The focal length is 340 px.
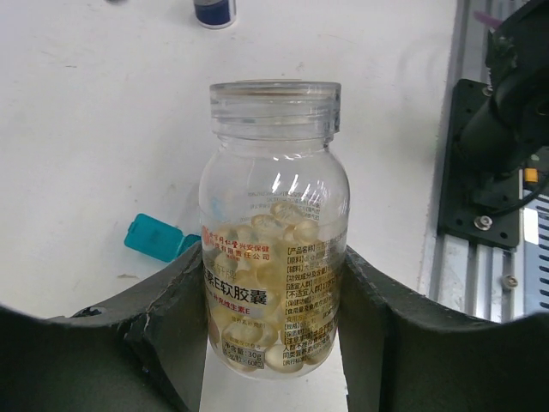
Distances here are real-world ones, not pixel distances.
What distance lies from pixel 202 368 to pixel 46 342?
0.086 m

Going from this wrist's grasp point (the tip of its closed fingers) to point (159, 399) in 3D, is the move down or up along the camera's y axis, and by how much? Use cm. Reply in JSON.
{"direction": "down", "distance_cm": 2.8}

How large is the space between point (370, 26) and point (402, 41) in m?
0.047

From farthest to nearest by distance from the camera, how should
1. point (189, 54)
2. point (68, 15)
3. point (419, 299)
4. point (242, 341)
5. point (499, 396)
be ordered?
point (68, 15) > point (189, 54) > point (242, 341) > point (419, 299) > point (499, 396)

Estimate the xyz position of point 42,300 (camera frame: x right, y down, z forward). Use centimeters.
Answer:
(-18.5, 7.3, 26.5)

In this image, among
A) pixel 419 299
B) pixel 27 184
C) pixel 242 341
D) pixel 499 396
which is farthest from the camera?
pixel 27 184

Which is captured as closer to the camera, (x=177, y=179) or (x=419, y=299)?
(x=419, y=299)

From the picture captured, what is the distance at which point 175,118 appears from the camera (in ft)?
1.152

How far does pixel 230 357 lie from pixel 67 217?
25.5 centimetres

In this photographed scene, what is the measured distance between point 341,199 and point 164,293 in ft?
0.191

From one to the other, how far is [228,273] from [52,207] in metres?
0.275

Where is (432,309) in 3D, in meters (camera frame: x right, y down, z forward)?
(0.036, 0.023, 0.077)

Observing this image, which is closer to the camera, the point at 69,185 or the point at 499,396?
the point at 499,396

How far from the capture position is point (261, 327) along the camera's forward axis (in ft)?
0.343

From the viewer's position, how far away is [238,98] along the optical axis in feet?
0.285

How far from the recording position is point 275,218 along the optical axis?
0.309 ft

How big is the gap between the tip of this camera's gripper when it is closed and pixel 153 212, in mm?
189

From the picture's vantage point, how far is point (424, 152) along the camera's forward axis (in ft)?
1.119

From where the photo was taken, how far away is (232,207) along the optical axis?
3.80 inches

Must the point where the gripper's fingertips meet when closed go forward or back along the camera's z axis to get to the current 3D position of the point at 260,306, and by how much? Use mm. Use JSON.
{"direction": "back", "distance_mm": 47}

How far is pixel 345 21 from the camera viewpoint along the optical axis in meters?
0.429

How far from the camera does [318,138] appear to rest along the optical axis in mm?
94

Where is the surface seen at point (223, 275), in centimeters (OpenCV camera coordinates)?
(-1.6, 2.0, 10.3)

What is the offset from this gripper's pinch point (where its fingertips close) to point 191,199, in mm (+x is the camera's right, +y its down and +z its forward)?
(-76, -27, 160)

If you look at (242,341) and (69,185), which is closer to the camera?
(242,341)

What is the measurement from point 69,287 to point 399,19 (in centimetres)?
48.2

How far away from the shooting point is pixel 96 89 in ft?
1.198
